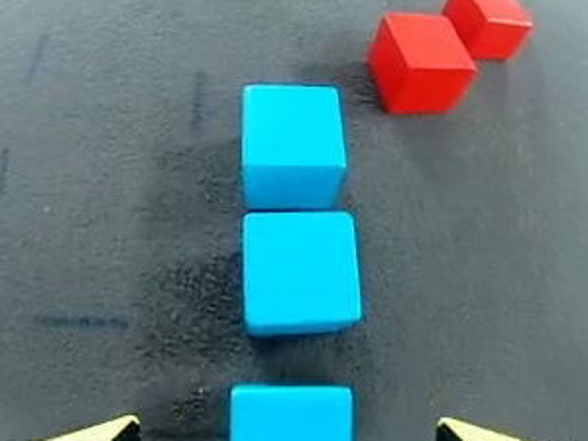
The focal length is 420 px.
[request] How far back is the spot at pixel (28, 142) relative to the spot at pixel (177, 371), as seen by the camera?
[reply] I'd say 0.025 metres.
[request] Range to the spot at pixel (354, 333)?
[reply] I'd estimate 0.133 metres.
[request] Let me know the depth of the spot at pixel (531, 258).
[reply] Depth: 0.150 metres.
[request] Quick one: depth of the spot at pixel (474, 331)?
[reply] It's roughly 0.137 metres from the lens.
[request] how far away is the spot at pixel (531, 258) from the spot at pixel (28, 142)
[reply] About 0.216 metres apart.
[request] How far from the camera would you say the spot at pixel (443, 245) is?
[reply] Estimated at 0.148 metres.
